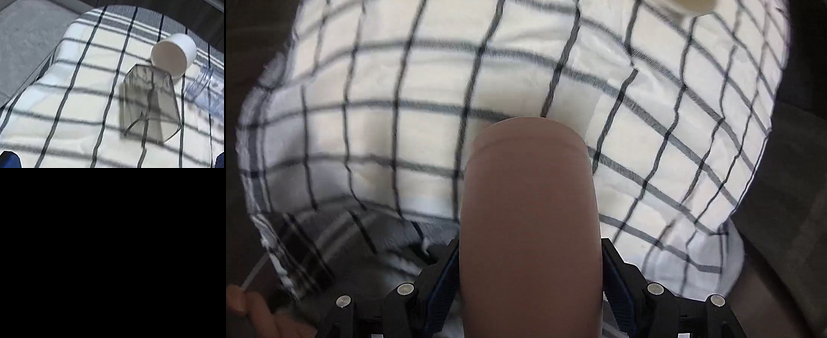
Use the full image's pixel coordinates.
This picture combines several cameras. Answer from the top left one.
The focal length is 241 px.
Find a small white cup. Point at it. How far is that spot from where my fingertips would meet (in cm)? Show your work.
Where the fingertips would meet: at (117, 148), depth ≈ 13.1 cm
Small white cup: at (173, 57), depth ≈ 38.4 cm
Ahead = object depth − fingertip depth = 38.4 − 13.1 = 25.3 cm
Right of the fingertips ≈ 9.2 cm
Down from the fingertips ≈ -8.1 cm
Distance = √(ahead² + right² + down²) = √(25.3² + 9.2² + (-8.1)²) = 28.1 cm
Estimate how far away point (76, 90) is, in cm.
33.2
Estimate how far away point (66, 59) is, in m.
0.36
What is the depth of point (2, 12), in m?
1.06
